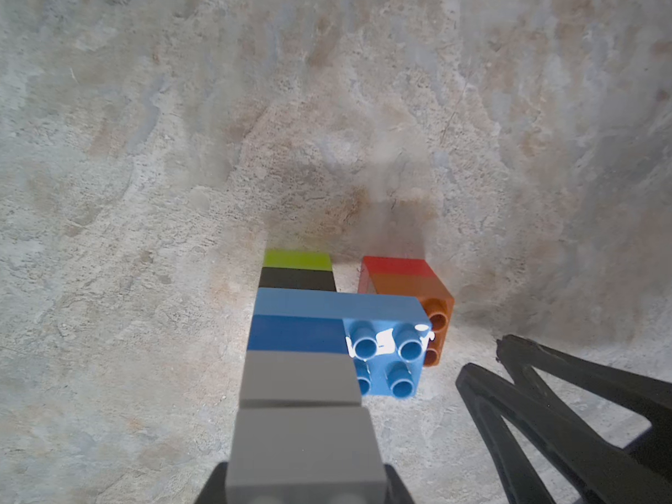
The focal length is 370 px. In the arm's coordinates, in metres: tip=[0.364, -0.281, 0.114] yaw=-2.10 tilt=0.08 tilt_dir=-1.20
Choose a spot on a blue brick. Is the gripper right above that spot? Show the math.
Blue brick: at (289, 340)
Spot straight below the gripper: (299, 295)
Gap right in the picture ≈ -0.005 m
Gap up in the picture ≈ 0.022 m, ignoring height (the point only appears below the landing spot because of the viewpoint)
Picture right, in the arm's axes = (cos(yaw), sin(yaw)) = (cos(-2.10), sin(-2.10)) = (-0.505, -0.863)
Picture up, in the arm's axes = (-sin(yaw), cos(yaw)) = (0.863, -0.505)
Move = gap right × picture right + gap up × picture up = -0.005 × (-0.505, -0.863) + 0.022 × (0.863, -0.505) = (0.022, -0.007) m
Target = tip + move = (0.364, -0.281) + (0.022, -0.007) = (0.386, -0.288) m
Length of the move = √(0.022² + (-0.007)²) = 0.023 m
Lined up (within 0.02 m)? 0.023 ≥ 0.02, so no
